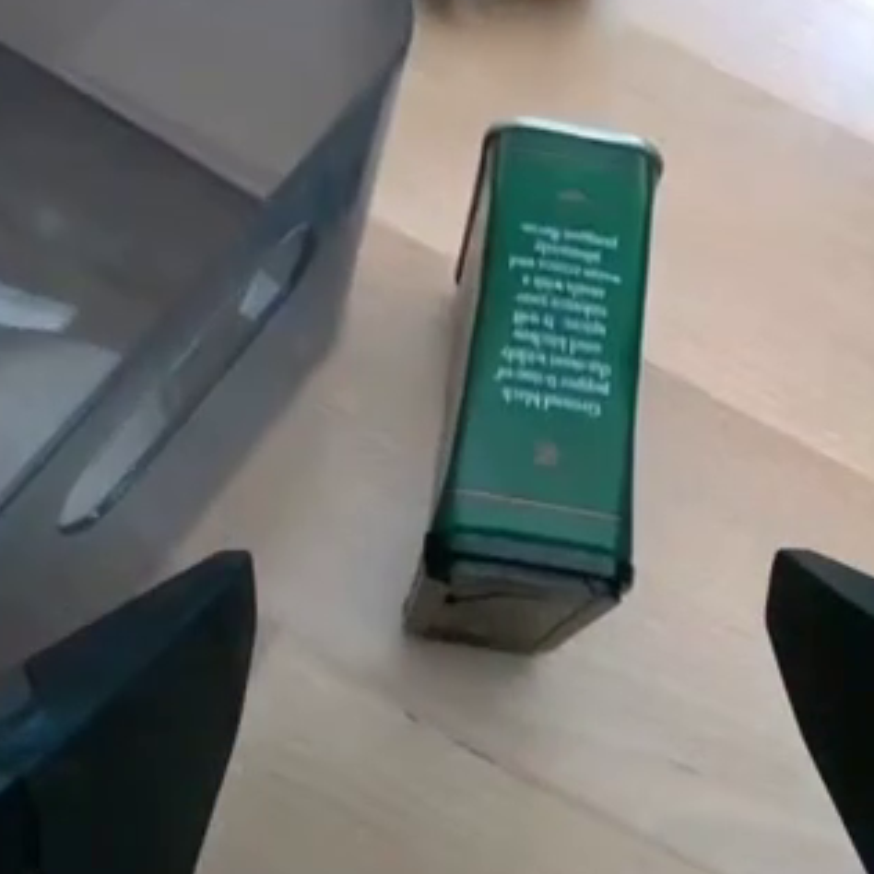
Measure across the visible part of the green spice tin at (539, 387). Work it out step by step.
Real span: about 2.8 cm
Opposite edges: (455, 375), (636, 403)
Span in the image = sqrt((636 - 455)^2 + (403 - 375)^2) = 183 px
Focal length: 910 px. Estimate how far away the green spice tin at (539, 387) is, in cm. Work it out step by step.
Depth = focal length * real span / span in the image = 910 * 2.8 / 183 = 13.9 cm
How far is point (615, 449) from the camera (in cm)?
13.6
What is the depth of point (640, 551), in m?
0.194
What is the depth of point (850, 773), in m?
0.096
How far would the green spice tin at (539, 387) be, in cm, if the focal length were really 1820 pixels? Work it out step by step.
Depth = focal length * real span / span in the image = 1820 * 2.8 / 183 = 27.8 cm
